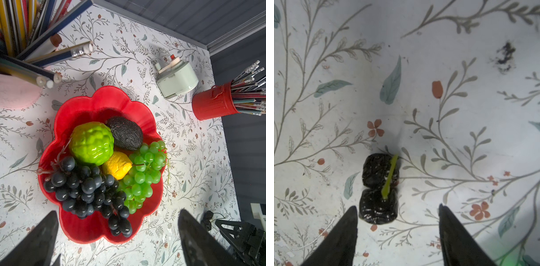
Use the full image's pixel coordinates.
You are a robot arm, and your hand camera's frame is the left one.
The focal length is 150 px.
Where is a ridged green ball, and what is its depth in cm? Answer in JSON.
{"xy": [90, 143], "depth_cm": 22.2}
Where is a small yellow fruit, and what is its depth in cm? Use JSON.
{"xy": [116, 164], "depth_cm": 26.4}
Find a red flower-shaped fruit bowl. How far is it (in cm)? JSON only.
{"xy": [104, 98], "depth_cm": 28.4}
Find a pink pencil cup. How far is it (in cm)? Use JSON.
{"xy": [1, 90], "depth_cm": 16.3}
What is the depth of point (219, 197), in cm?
53.5
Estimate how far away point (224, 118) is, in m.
0.671
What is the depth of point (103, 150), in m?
0.230
